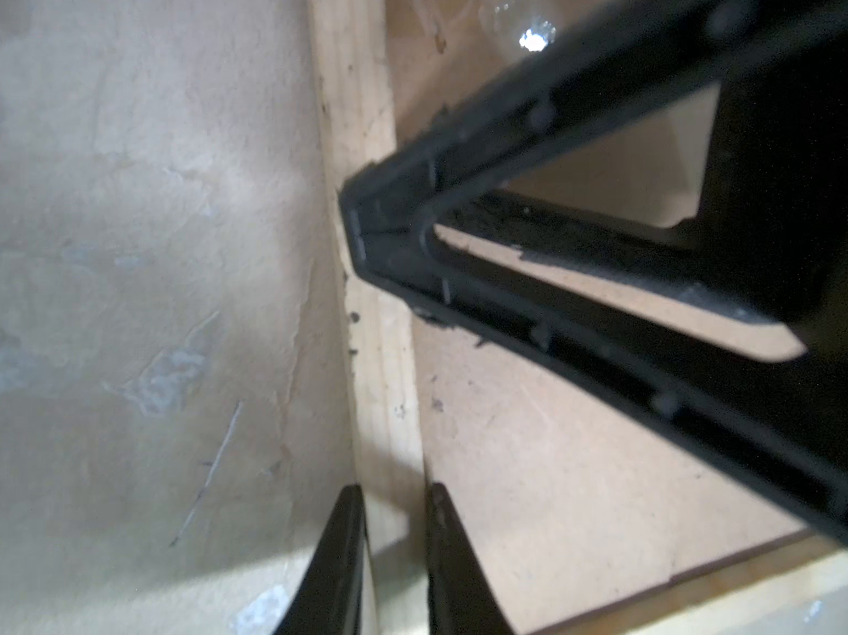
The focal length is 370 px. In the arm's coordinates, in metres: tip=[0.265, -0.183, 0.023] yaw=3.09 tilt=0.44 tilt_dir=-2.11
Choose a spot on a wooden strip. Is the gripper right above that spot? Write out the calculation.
Wooden strip: pixel (346, 0)
Going straight down, the gripper lands at: (392, 509)
Offset right in the image ≈ -0.011 m
Offset up in the image ≈ 0.110 m
Image right, in the arm's axes = (cos(yaw), sin(yaw)) = (cos(3.09), sin(3.09)) = (-0.999, 0.052)
Image up, in the arm's axes = (-sin(yaw), cos(yaw)) = (-0.052, -0.999)
Move = offset right × image right + offset up × image up = -0.011 × (-0.999, 0.052) + 0.110 × (-0.052, -0.999) = (0.005, -0.110) m
Target = tip + move = (0.265, -0.183) + (0.005, -0.110) = (0.270, -0.293) m
Length of the move = √(0.005² + (-0.110)²) = 0.110 m
Lined up (within 0.02 m)? 0.110 ≥ 0.02, so no
